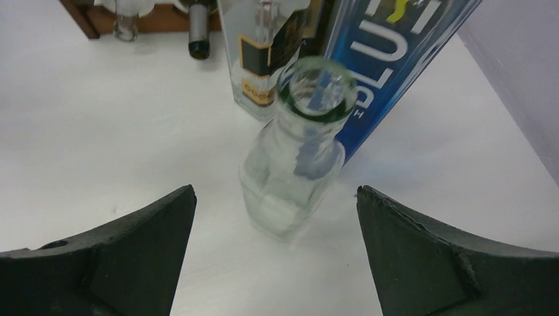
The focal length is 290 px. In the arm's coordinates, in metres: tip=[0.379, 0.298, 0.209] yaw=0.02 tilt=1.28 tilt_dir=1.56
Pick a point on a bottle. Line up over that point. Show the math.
Bottle: pixel (290, 168)
Where the gripper would land: (273, 196)
Offset right in the image ≈ 0.006 m
Offset up in the image ≈ 0.008 m
Image right, in the arm's axes = (cos(yaw), sin(yaw)) = (cos(0.02), sin(0.02)) = (1.000, 0.020)
Image up, in the arm's axes = (-sin(yaw), cos(yaw)) = (-0.020, 1.000)
Move = offset right × image right + offset up × image up = 0.006 × (1.000, 0.020) + 0.008 × (-0.020, 1.000) = (0.006, 0.008) m
Target = tip + move = (0.379, 0.298) + (0.006, 0.008) = (0.385, 0.306) m
Distance to move = √(0.006² + 0.008²) = 0.010 m
Lined up before moving (within 0.02 m)? 0.010 < 0.02, so yes
